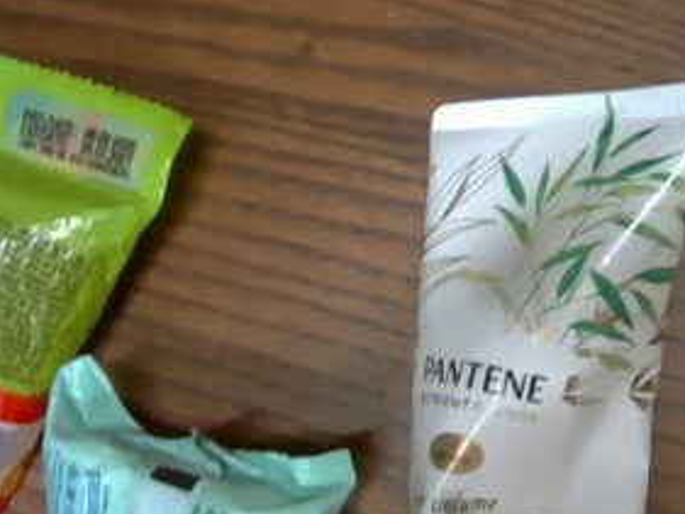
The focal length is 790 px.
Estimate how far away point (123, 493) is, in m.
0.176
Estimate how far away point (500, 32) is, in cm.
21.0
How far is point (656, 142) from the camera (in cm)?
16.7
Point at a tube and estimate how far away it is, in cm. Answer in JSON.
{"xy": [566, 169], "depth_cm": 16.8}
